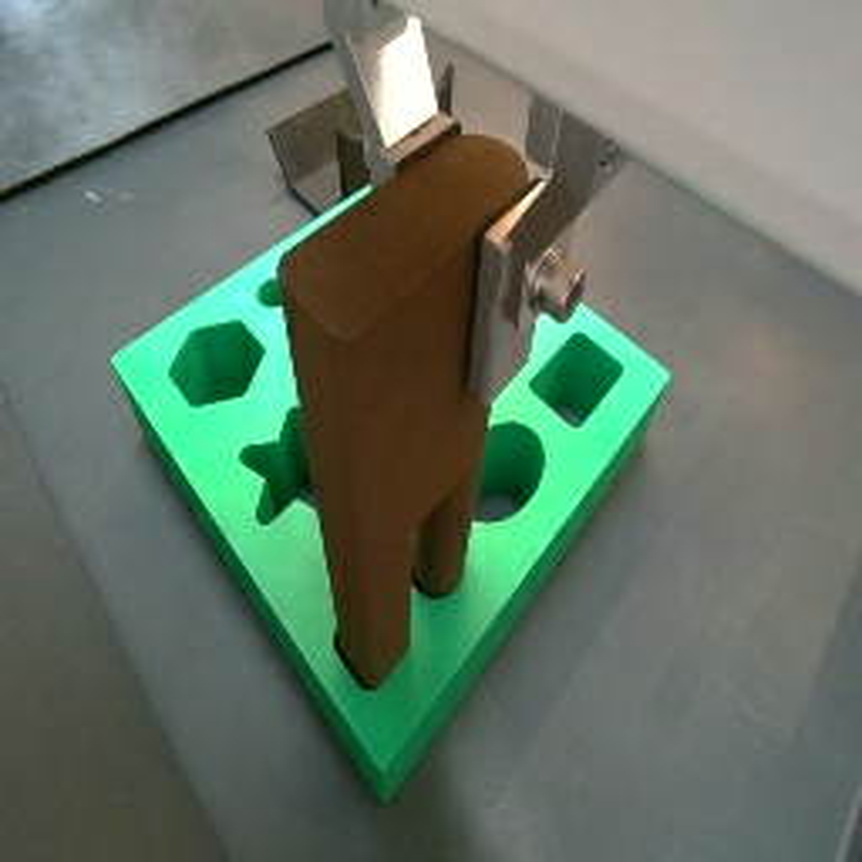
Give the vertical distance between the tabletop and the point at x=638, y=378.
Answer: roughly 5.0 cm
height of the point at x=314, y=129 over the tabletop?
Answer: roughly 2.8 cm
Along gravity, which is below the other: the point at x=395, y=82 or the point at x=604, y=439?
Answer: the point at x=604, y=439
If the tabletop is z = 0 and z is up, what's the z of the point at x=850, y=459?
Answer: roughly 0.0 cm
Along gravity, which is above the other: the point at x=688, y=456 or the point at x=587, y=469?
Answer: the point at x=587, y=469
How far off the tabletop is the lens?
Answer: roughly 26.9 cm
